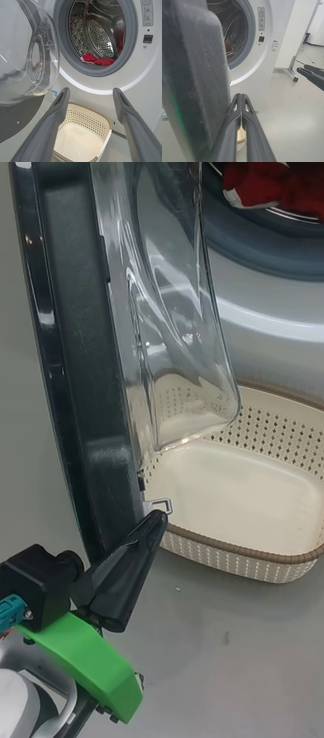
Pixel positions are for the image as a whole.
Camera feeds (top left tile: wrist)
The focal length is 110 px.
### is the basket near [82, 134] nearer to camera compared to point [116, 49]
Yes

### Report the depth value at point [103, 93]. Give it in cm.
44.9 cm

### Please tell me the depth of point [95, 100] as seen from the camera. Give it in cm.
48.4 cm

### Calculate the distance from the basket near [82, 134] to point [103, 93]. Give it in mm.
258 mm

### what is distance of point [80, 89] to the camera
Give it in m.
0.509 m

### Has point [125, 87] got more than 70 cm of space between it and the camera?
No

